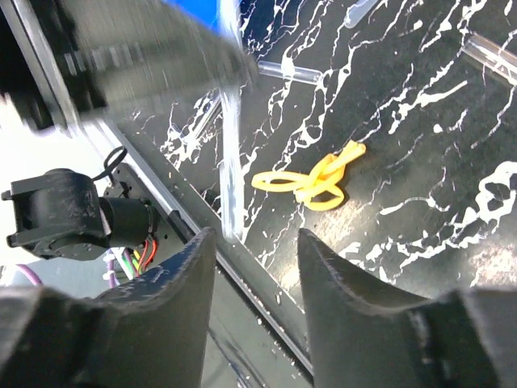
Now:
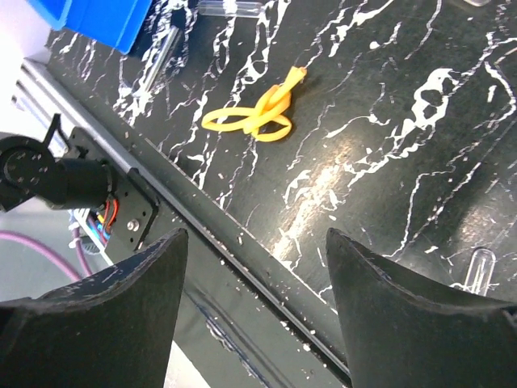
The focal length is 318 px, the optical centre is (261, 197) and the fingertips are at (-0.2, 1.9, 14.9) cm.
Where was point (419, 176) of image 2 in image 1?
[479, 270]
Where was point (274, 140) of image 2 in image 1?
[325, 209]
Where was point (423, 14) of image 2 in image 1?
[493, 106]
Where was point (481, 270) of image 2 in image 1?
out of view
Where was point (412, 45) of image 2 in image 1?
[479, 135]
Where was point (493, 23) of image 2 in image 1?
out of view
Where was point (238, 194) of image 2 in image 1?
[282, 255]
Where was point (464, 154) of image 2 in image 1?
out of view
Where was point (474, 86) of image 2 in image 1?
out of view
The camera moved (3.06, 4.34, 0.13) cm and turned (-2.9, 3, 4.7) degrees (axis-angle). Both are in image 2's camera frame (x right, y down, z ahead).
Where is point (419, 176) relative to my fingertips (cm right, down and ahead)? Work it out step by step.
In image 1: (479, 270)
Lens distortion: small
Without the rotation = (479, 270) rotated by (2.9, -3, -4.7) degrees = (458, 235)
Shift in y = 235 − 176 = 59 px
Pixels from centre = 235 − 197 = 38 px
Depth = (focal length × move down − pixels from centre × move ahead) / shift = (318 × 4.34 − 38 × 0.13) / 59 = (1380.12 − 4.94) / 59 = 1375.18 / 59 = 23.3 cm
Right of the camera = (x − centre x) × depth / focal length = (419 − 261) × 23.3 / 318 = 11.6 cm
Down from the camera = (y − centre y) × depth / focal length = (176 − 197) × 23.3 / 318 = -1.5 cm
Offset = (right, down, depth) − fingertips = (11.6, -1.5, 23.3) − (-0.2, 1.9, 14.9) = (11.8, -3.4, 8.4) cm
Between the fingers? no
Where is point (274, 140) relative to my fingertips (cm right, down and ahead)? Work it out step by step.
In image 1: (325, 209)
Lens distortion: small
Without the rotation = (325, 209) rotated by (2.9, -3, -4.7) degrees = (308, 188)
Shift in y = 188 − 140 = 48 px
Pixels from centre = 188 − 197 = -9 px
Depth = (focal length × move down − pixels from centre × move ahead) / shift = (318 × 4.34 − (-9) × 0.13) / 48 = (1380.12 − (-1.17)) / 48 = 1381.29 / 48 = 28.8 cm
Right of the camera = (x − centre x) × depth / focal length = (274 − 261) × 28.8 / 318 = 1.2 cm
Down from the camera = (y − centre y) × depth / focal length = (140 − 197) × 28.8 / 318 = -5.2 cm
Offset = (right, down, depth) − fingertips = (1.2, -5.2, 28.8) − (-0.2, 1.9, 14.9) = (1.4, -7.1, 13.9) cm
Between the fingers? no
